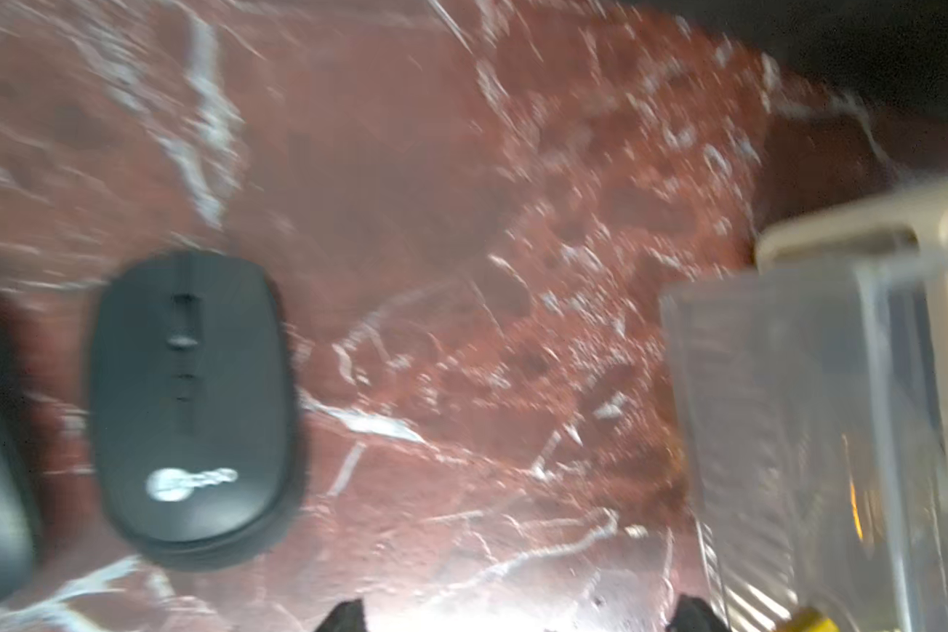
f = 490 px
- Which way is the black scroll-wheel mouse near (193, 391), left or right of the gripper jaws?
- left
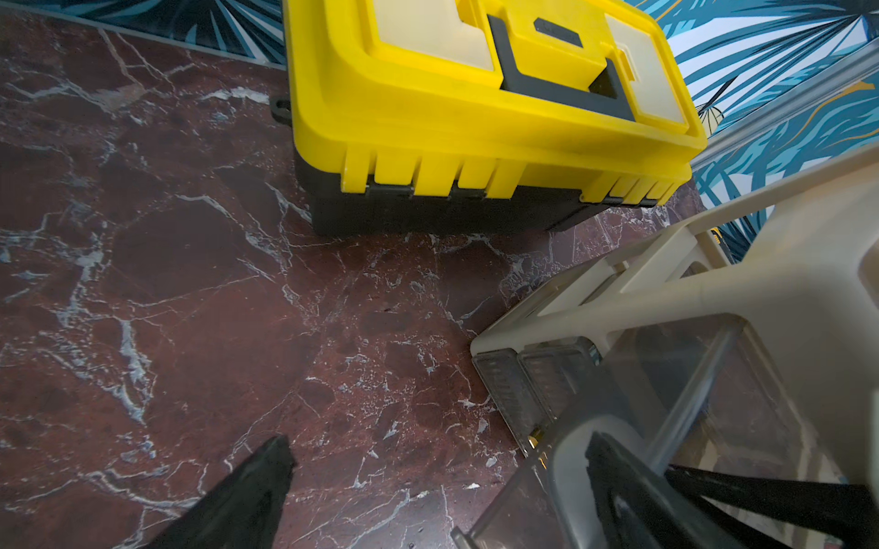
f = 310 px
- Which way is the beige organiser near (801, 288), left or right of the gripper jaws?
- right
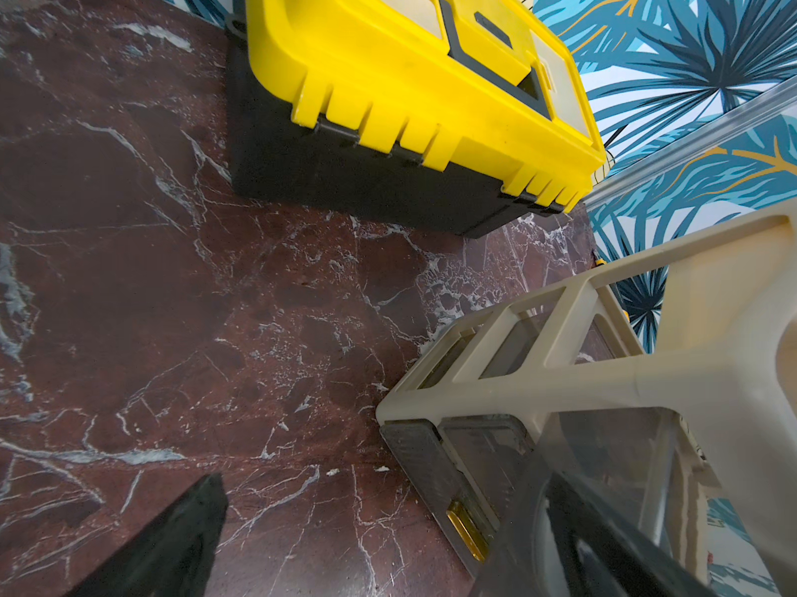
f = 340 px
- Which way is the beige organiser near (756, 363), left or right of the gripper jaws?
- right
